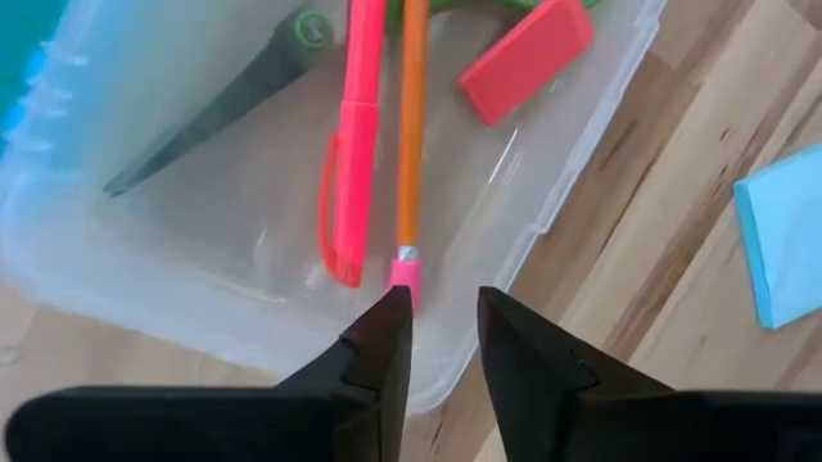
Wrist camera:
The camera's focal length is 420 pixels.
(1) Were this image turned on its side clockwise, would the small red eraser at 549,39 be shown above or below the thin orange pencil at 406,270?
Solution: Below.
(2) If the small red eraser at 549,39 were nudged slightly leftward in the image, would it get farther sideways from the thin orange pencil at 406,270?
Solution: No.
